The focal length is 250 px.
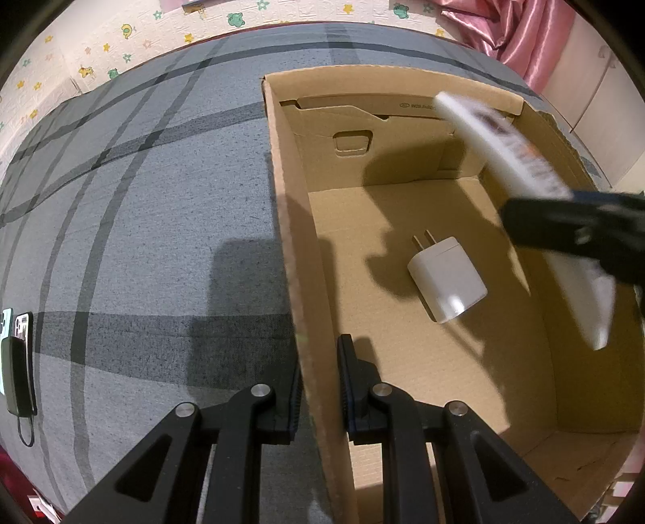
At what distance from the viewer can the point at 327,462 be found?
0.06m

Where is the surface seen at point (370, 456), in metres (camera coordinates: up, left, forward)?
(-0.119, -0.035, 0.133)

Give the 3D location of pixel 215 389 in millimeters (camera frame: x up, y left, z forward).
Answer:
(-77, 72, 150)

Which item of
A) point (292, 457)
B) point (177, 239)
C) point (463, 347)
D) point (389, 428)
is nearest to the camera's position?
point (389, 428)

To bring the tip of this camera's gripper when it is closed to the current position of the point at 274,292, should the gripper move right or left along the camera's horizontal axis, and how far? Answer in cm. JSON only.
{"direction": "left", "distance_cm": 3.2}

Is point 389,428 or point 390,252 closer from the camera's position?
point 389,428

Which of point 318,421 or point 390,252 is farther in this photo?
point 390,252

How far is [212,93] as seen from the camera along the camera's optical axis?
30.0cm

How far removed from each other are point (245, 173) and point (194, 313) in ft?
0.47

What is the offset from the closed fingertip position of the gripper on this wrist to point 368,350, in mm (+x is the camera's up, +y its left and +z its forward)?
(-14, -33, 30)

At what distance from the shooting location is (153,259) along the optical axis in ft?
0.62

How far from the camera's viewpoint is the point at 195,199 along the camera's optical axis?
8.41 inches

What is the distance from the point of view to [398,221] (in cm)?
19.6

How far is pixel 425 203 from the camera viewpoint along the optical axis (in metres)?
0.20

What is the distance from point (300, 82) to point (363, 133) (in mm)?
63

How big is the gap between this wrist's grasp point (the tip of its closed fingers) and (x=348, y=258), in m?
0.08

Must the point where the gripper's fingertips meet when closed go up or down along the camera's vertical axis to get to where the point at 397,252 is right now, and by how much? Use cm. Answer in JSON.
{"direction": "up", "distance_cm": 5.5}

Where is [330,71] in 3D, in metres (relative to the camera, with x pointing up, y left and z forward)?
(0.123, -0.007, 0.109)

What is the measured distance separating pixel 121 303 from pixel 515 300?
1.155 feet

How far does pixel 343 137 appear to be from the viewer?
0.522 ft

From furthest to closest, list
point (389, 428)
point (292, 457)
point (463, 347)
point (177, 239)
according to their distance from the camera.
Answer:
point (177, 239) > point (463, 347) > point (292, 457) > point (389, 428)

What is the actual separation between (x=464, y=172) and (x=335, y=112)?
157 millimetres

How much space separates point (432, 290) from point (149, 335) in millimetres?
216

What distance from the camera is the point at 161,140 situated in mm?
262

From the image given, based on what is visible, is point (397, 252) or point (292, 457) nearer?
point (292, 457)

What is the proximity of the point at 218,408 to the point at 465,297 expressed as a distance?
0.16m

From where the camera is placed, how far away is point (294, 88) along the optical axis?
4.57 inches
